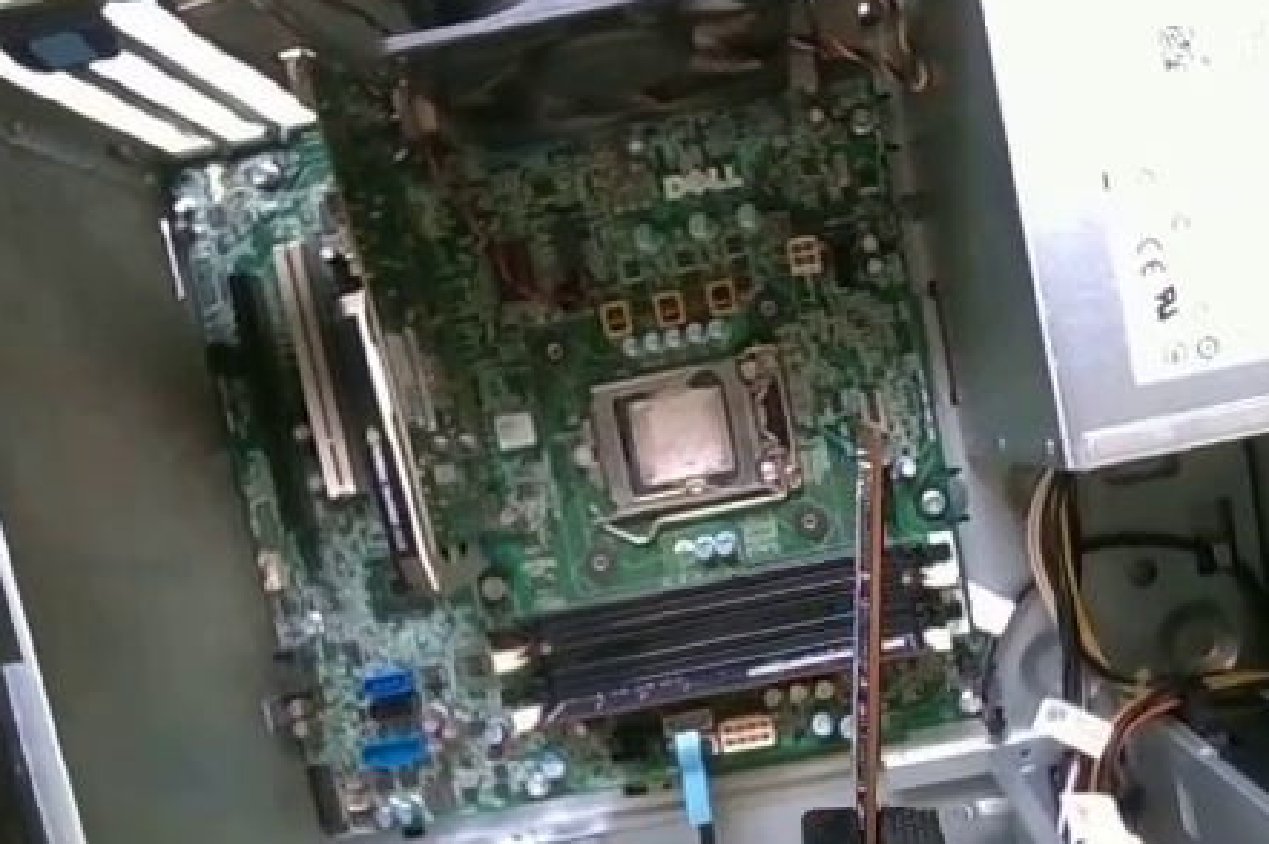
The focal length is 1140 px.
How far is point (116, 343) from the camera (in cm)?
34.8
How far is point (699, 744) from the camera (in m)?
0.387
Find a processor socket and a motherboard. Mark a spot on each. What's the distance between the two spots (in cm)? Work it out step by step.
Processor socket: at (693, 437), depth ≈ 39.1 cm
Motherboard: at (552, 388), depth ≈ 39.5 cm
Offset in the image plane ≈ 5.2 cm
Depth offset = 39.5 − 39.1 = 0.4 cm
Total distance = √(offset in the image plane² + depth offset²) = √(5.2² + 0.4²) = 5.2 cm
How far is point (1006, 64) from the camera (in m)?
0.244
